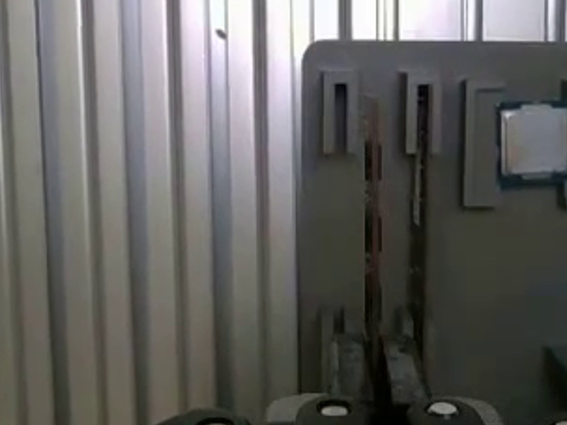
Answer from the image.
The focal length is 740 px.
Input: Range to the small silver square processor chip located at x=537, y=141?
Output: 12.7 inches
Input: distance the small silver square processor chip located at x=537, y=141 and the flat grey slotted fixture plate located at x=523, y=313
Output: 3.3 inches
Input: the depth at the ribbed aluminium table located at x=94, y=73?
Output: 13.5 inches
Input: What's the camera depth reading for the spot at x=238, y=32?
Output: 13.3 inches
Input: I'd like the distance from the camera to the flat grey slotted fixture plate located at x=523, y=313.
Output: 13.7 inches
